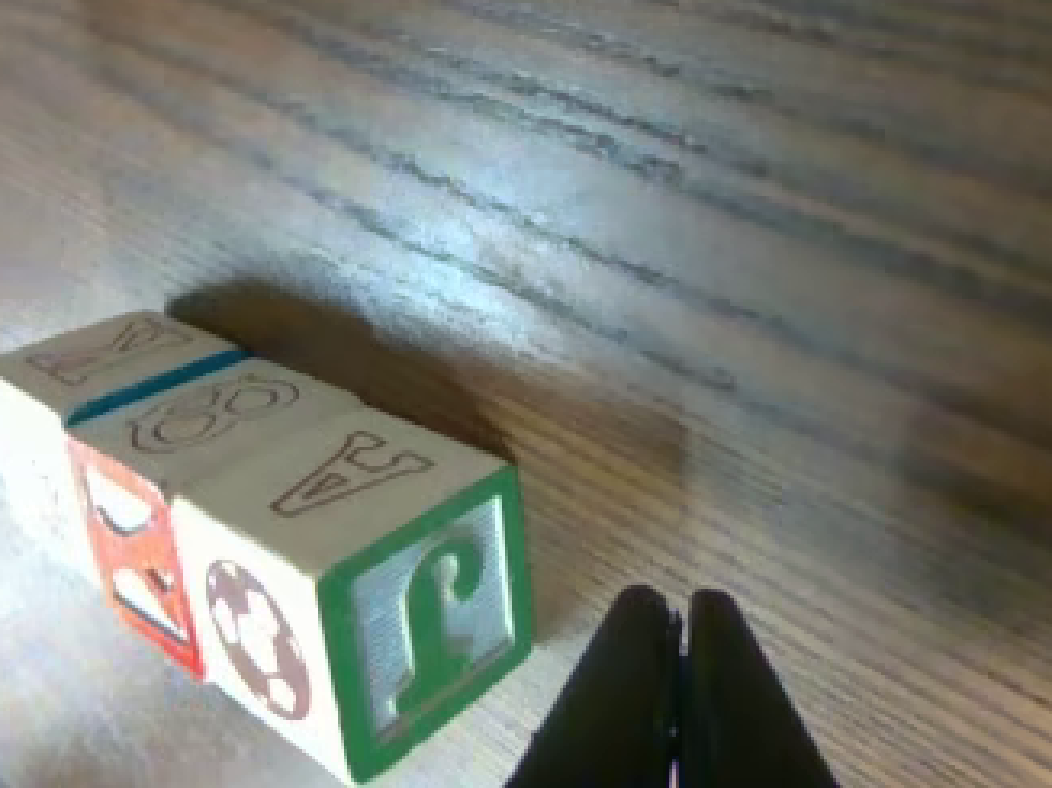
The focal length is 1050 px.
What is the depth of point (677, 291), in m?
0.11
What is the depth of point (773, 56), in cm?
9.4
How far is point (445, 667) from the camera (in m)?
0.13
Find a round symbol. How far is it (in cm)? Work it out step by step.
Position in the image: (252, 632)
Endpoints: (213, 564), (300, 714)
Size in the image = √((300 - 213)² + (714 - 564)²) = 173 px
Physical size ≈ 2.1 cm
Depth = focal length × physical size / size in the image = 1050 × 2.1 / 173 = 12.7 cm
